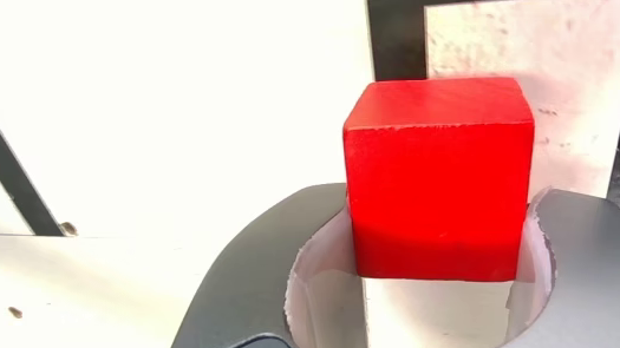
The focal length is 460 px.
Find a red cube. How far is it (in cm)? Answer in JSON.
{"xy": [439, 149], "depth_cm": 9.7}
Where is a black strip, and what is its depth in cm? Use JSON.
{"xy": [1, 159], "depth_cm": 21.2}
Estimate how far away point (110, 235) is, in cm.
22.7
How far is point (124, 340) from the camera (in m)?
0.28
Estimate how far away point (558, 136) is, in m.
0.15
